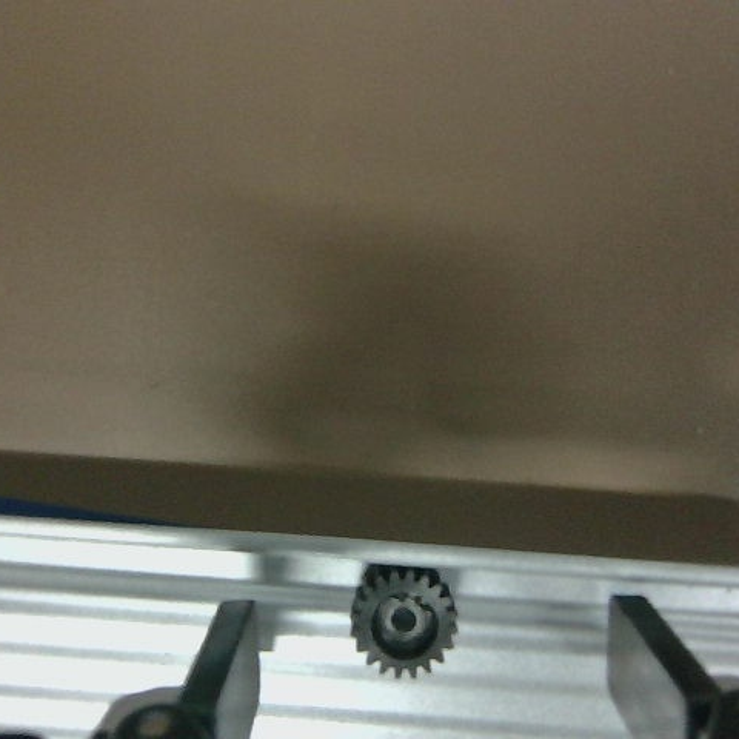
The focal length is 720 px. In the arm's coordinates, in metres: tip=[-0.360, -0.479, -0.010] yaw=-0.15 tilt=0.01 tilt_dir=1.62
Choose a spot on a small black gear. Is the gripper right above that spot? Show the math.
Small black gear: pixel (402, 615)
Where the gripper would land: (429, 627)
Gap right in the picture ≈ -0.006 m
Gap up in the picture ≈ 0.009 m
Picture right, in the arm's axes = (cos(yaw), sin(yaw)) = (cos(-0.15), sin(-0.15)) = (0.989, -0.149)
Picture up, in the arm's axes = (-sin(yaw), cos(yaw)) = (0.149, 0.989)
Move = gap right × picture right + gap up × picture up = -0.006 × (0.989, -0.149) + 0.009 × (0.149, 0.989) = (-0.005, 0.010) m
New position = tip + move = (-0.360, -0.479) + (-0.005, 0.010) = (-0.365, -0.469) m
Distance to move = √((-0.005)² + 0.010²) = 0.011 m
Lined up (within 0.02 m)? 0.011 < 0.02, so yes
